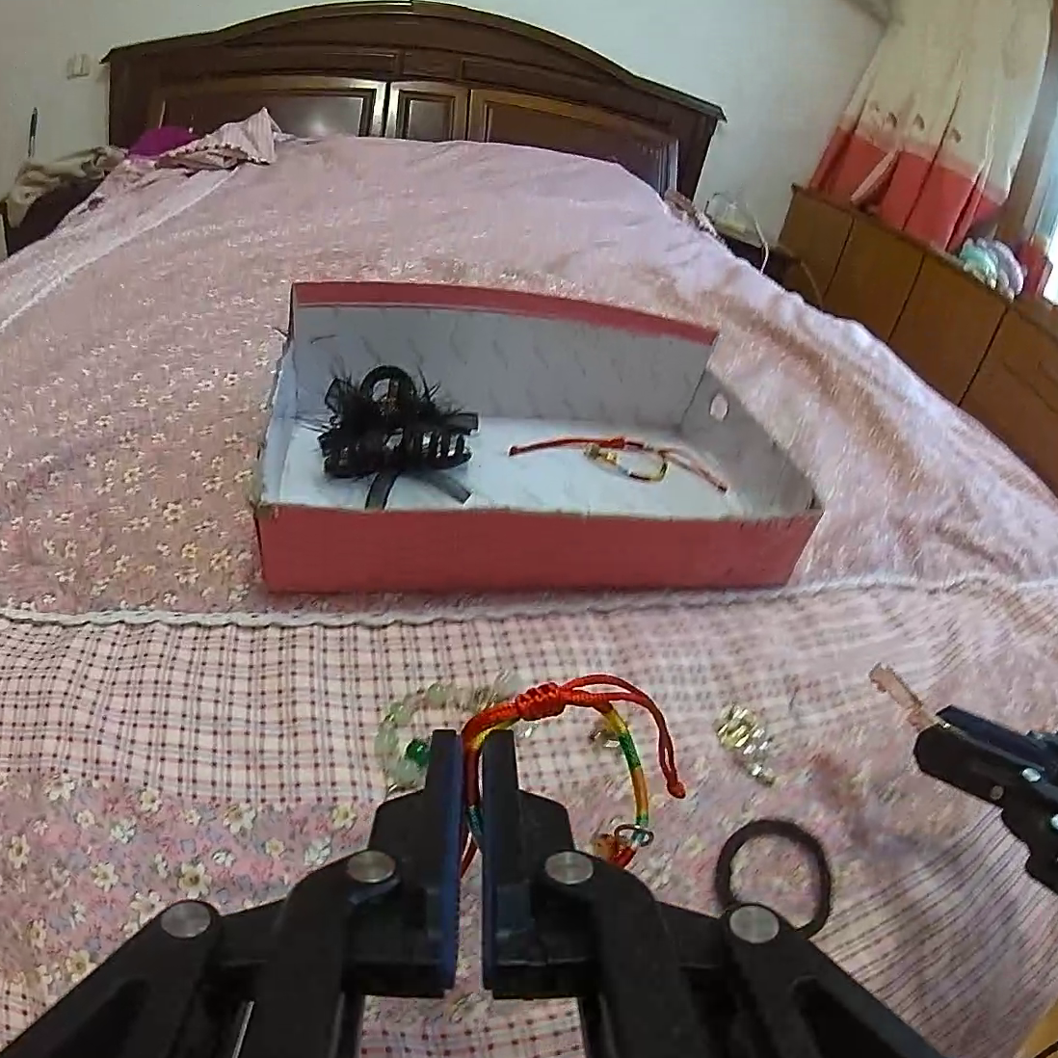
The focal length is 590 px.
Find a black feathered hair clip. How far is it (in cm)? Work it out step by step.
Pixel: (390, 428)
Endpoints: (322, 430), (467, 446)
Size in pixels = √((467 − 322)² + (446 − 430)²) = 146 px
True size ≈ 7.8 cm
Depth = focal length × true size / size in pixels = 590 × 7.8 / 146 = 31.5 cm
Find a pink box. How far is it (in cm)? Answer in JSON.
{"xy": [545, 367], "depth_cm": 35.8}
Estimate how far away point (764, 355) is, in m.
0.56
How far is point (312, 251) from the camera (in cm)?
60.5
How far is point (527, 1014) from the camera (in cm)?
14.7
